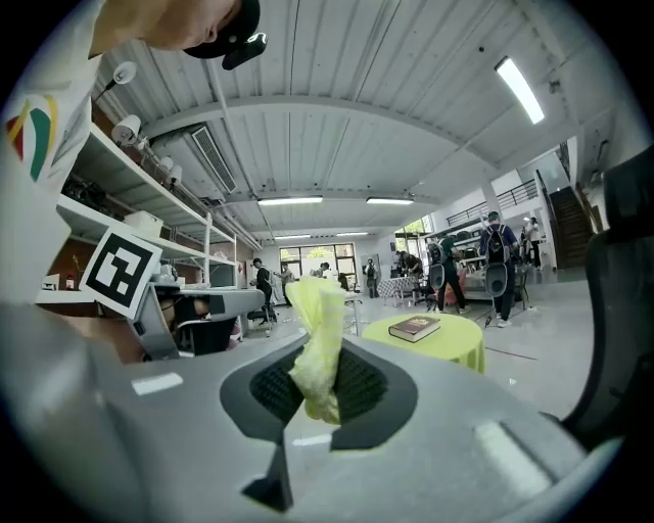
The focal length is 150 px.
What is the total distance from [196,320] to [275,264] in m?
5.458

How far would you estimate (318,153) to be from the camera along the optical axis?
208.0 cm

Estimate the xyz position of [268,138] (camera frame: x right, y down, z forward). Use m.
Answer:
(-0.741, -1.570, 1.671)

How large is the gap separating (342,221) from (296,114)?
3.646m

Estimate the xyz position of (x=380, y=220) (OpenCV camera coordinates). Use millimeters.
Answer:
(1939, -1282, 5061)

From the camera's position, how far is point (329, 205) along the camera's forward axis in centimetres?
380.5

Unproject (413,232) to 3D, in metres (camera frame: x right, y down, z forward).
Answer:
(3.421, -0.956, 5.411)

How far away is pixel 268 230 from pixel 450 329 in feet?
15.738

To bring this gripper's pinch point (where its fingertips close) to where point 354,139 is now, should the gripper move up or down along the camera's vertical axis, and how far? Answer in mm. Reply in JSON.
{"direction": "up", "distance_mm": 1714}

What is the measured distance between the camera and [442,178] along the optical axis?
2701mm

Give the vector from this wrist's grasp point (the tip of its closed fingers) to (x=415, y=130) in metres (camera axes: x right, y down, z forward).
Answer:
(1.144, -1.643, 1.325)

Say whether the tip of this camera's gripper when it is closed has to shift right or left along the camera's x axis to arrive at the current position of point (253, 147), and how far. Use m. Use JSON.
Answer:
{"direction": "left", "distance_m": 0.977}

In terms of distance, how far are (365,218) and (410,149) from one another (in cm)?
285.8

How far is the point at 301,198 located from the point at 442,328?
2631 mm

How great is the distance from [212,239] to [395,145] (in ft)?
10.895

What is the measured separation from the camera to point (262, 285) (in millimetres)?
2970

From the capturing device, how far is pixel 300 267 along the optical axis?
535.1 cm

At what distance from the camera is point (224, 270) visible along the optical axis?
8.141ft

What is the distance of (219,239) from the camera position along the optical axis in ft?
7.588

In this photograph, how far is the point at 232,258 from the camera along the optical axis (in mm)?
2584

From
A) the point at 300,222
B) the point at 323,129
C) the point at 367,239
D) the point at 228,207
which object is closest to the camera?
the point at 323,129

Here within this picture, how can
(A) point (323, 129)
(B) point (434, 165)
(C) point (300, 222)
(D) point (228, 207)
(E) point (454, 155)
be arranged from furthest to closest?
1. (C) point (300, 222)
2. (D) point (228, 207)
3. (B) point (434, 165)
4. (E) point (454, 155)
5. (A) point (323, 129)

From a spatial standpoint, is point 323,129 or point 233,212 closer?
point 323,129

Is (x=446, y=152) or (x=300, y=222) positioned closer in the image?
(x=446, y=152)

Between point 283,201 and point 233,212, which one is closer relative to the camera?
point 283,201

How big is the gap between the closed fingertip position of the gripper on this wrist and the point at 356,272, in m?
5.472

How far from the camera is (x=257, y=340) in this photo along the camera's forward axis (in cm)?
239.1
